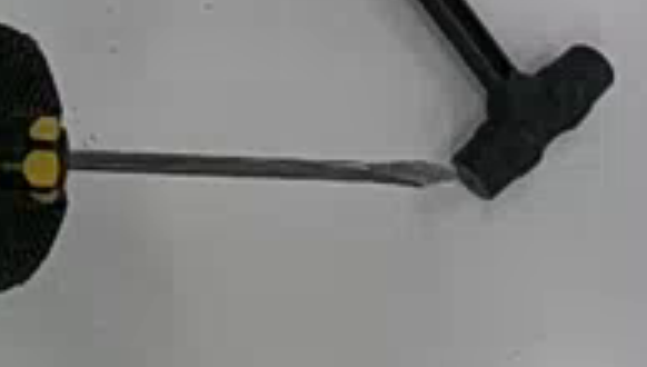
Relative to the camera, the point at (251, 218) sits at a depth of twenty-seven centimetres.
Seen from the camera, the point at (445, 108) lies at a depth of twenty-eight centimetres.
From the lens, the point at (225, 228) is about twenty-six centimetres away.
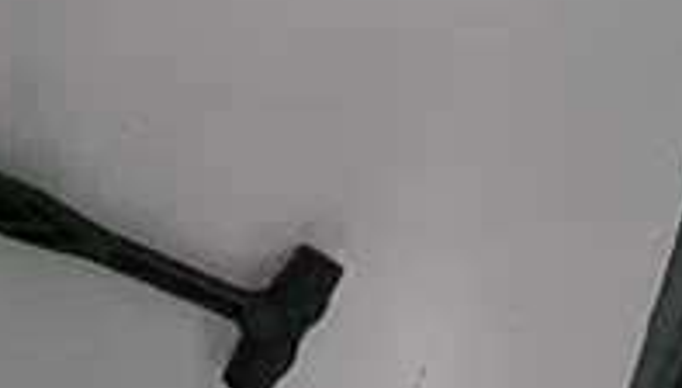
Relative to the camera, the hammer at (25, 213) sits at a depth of twenty-six centimetres.
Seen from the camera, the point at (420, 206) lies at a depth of thirty-five centimetres.
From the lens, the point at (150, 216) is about thirty centimetres away.
